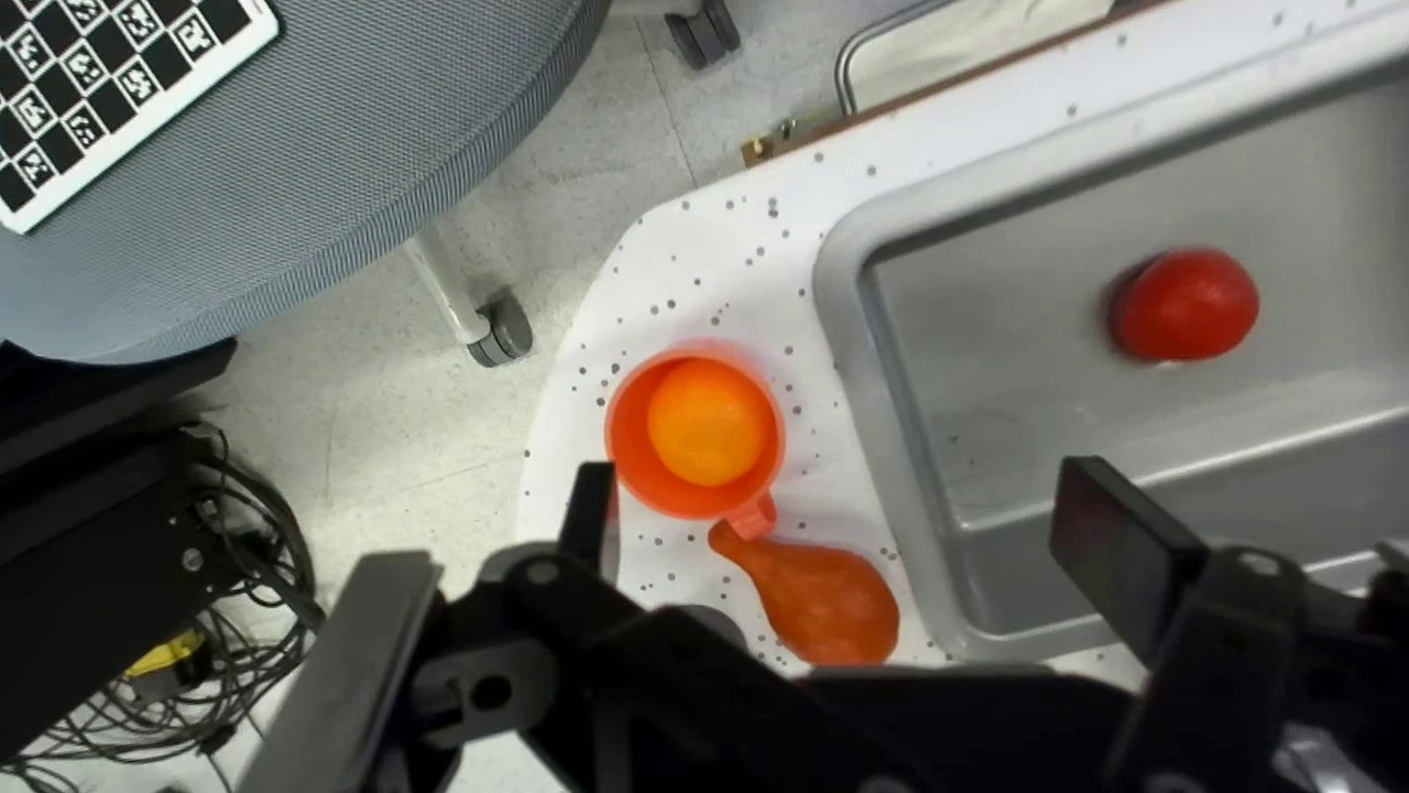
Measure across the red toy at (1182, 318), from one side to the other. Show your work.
Actual size ≈ 4.2 cm
Opposite edges: (1182, 247), (1182, 361)
Size in pixels = 361 - 247 = 114 px
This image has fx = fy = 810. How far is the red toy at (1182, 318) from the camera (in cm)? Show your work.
Distance from the camera = focal length × actual size / size in pixels = 810 × 4.2 / 114 = 29.8 cm
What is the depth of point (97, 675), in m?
0.82
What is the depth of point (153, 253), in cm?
41.4
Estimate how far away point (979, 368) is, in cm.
32.9
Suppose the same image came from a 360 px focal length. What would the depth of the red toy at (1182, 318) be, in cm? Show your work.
Distance from the camera = focal length × actual size / size in pixels = 360 × 4.2 / 114 = 13.3 cm
